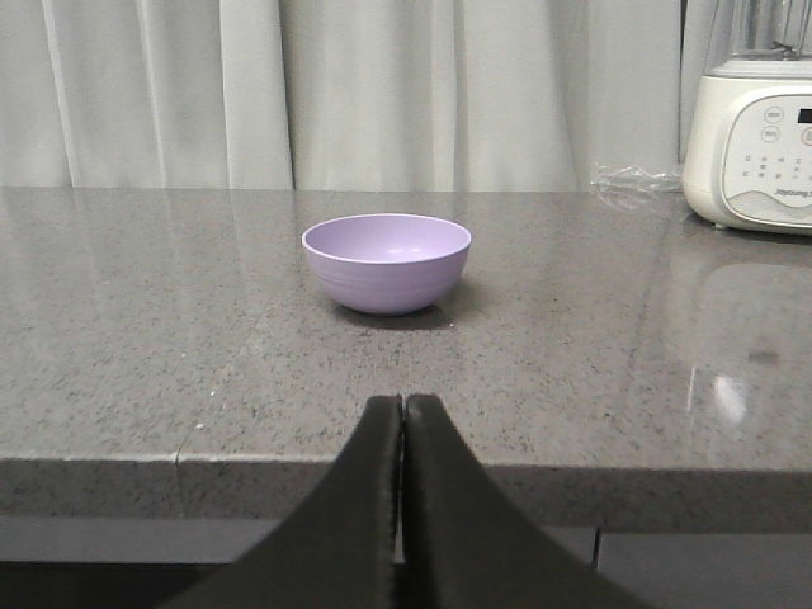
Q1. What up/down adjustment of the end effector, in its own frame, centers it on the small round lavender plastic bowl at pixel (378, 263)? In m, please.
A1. down by 0.072

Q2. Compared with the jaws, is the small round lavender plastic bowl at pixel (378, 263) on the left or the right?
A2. left

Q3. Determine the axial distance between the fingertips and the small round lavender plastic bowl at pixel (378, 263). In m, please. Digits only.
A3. 0.311

